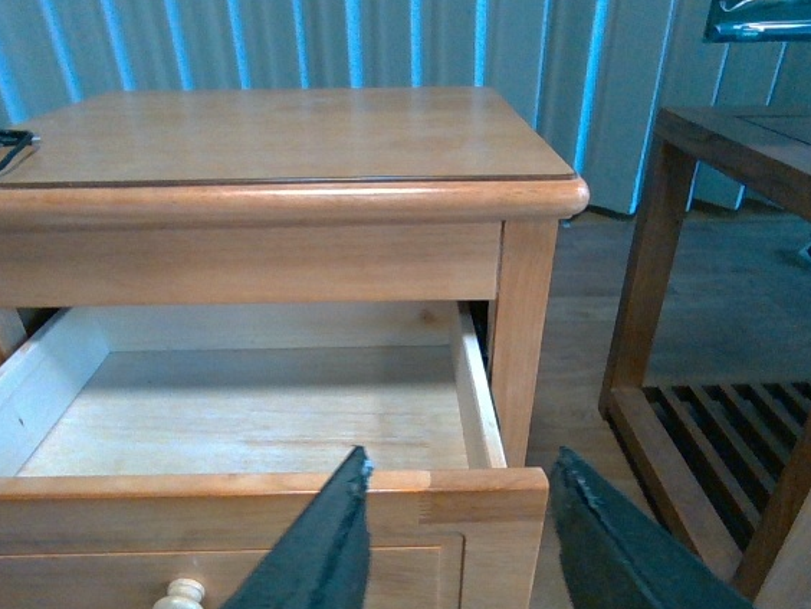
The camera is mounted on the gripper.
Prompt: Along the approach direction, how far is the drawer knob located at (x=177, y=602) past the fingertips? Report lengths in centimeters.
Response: Estimated 10.2 centimeters.

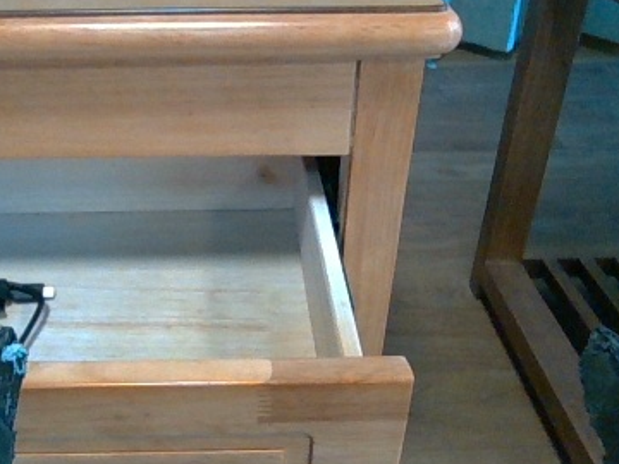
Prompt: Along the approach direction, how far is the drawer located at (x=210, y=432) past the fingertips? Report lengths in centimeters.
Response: Estimated 12.0 centimeters.

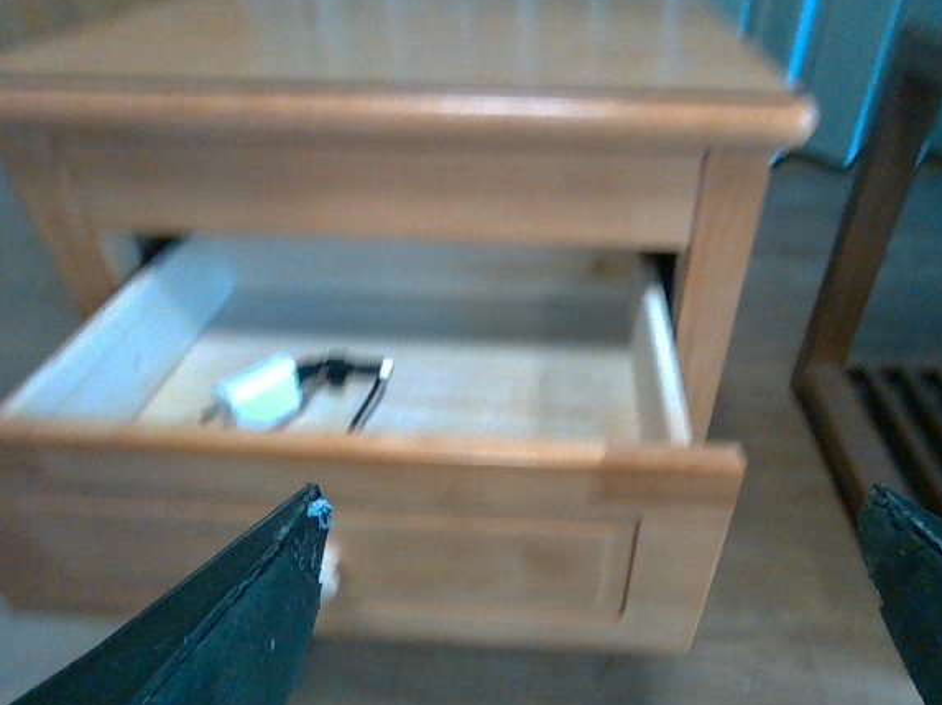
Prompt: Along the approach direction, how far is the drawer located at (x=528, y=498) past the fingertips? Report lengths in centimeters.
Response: Estimated 13.3 centimeters.

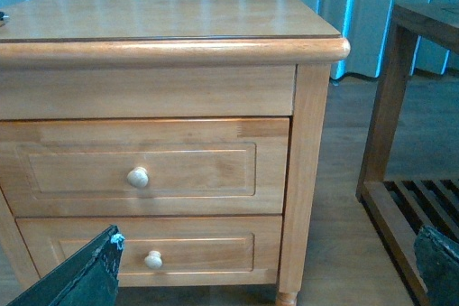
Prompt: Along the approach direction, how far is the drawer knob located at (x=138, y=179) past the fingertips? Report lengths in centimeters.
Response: Estimated 28.7 centimeters.

